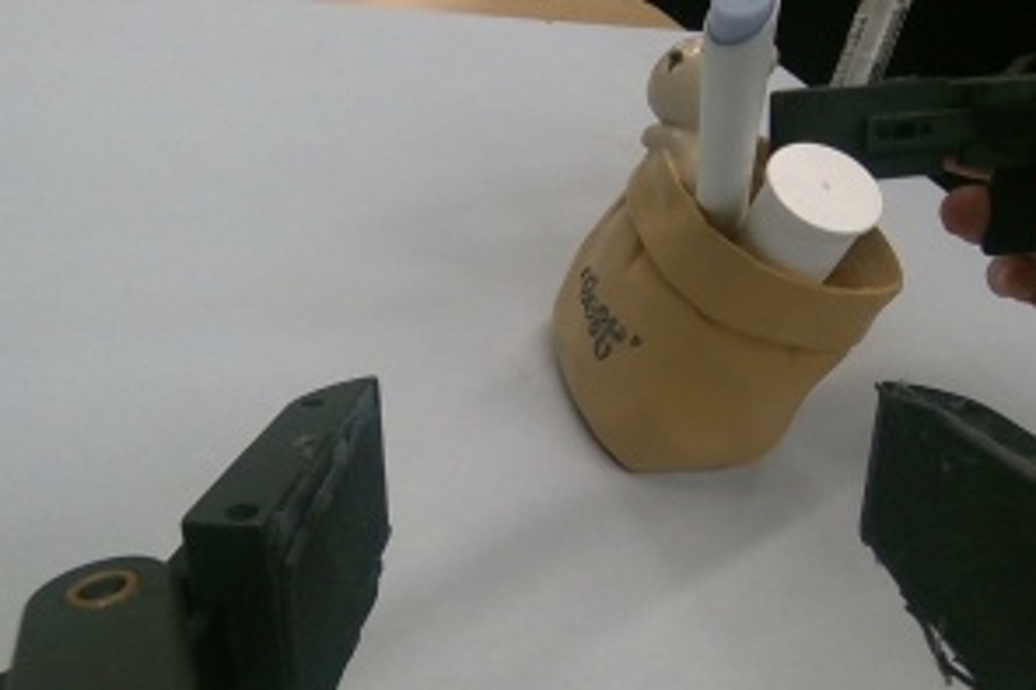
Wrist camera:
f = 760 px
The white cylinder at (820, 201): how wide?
1.0 inches
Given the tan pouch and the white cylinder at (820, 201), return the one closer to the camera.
the white cylinder
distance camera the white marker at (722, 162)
6.4 inches
